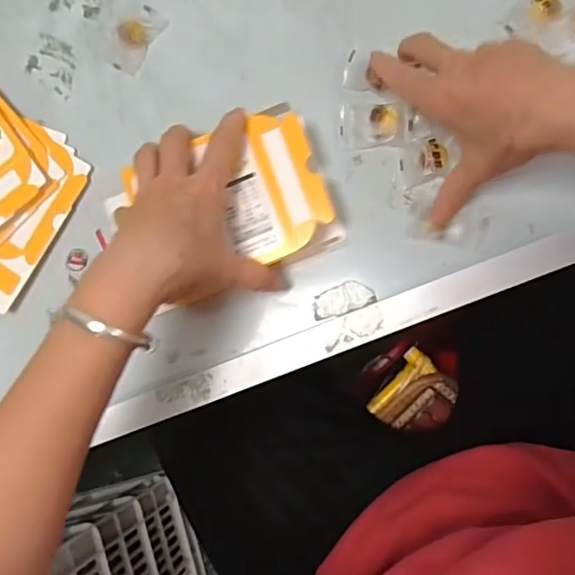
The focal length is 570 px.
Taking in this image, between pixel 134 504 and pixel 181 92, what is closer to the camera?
pixel 181 92

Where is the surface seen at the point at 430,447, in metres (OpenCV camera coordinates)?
(0.129, 0.142, 0.494)

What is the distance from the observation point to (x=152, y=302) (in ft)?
1.065

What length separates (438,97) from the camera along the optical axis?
0.348 meters

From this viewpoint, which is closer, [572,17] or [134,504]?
[572,17]

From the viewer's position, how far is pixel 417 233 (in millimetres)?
408

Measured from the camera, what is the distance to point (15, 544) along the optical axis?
274 mm

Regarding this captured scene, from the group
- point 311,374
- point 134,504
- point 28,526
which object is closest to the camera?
point 28,526

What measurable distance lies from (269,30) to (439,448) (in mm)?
375

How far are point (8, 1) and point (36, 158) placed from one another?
0.484 ft

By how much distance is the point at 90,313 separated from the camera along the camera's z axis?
313mm

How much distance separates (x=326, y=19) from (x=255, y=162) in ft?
0.435

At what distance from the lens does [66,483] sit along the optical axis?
0.296 m

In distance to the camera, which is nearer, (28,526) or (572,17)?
(28,526)

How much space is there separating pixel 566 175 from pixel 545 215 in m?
0.032

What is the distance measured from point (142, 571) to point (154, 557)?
3.0 centimetres

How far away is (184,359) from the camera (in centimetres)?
44.4

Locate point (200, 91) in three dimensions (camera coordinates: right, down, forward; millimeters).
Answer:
(-66, -153, 451)

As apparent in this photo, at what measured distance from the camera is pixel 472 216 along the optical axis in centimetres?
39.5

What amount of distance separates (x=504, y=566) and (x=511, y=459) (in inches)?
5.59

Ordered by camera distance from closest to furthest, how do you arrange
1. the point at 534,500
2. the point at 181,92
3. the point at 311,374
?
the point at 534,500 < the point at 181,92 < the point at 311,374

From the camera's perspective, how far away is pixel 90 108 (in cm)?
47.4

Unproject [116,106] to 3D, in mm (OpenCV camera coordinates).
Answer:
(-137, -146, 468)
